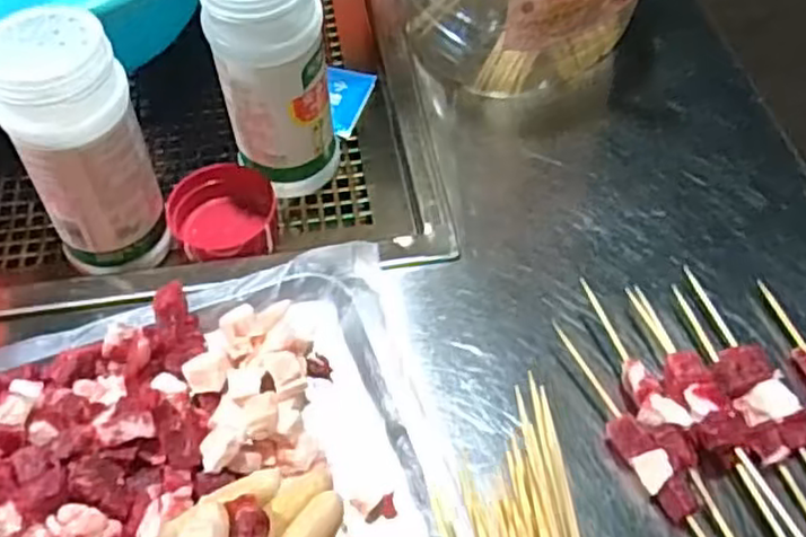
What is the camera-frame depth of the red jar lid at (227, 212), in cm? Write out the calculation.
Opposite edges: (165, 210), (276, 210)
Real span across the view ≈ 6.9 cm
Apparent span = 276 - 165 = 111 px
Focal length ≈ 790 px
Depth = focal length × real span / apparent span = 790 × 6.9 / 111 = 49.1 cm
